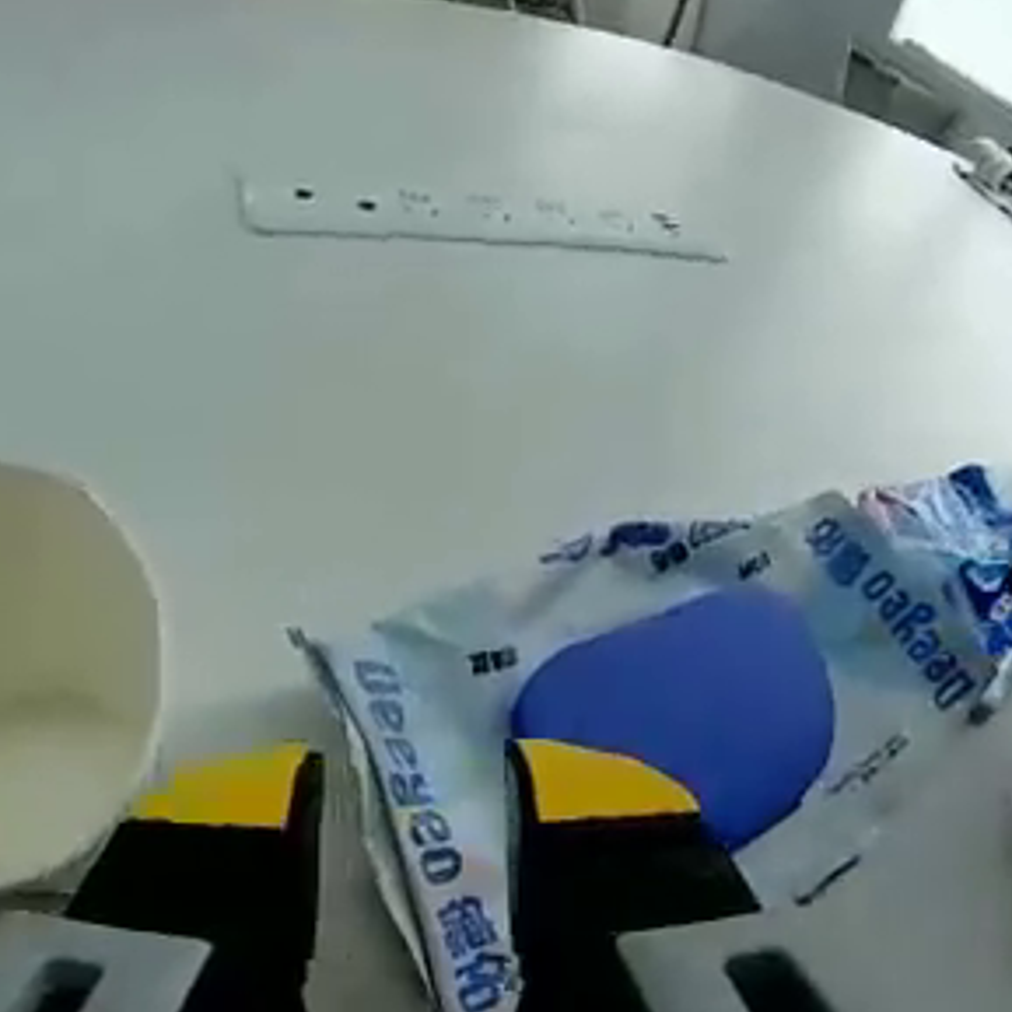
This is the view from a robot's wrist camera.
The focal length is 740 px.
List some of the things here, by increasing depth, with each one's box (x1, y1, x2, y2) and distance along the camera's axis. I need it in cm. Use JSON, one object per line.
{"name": "blue oval object", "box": [511, 585, 833, 847], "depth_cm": 19.3}
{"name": "white power strip", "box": [238, 179, 725, 263], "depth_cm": 34.9}

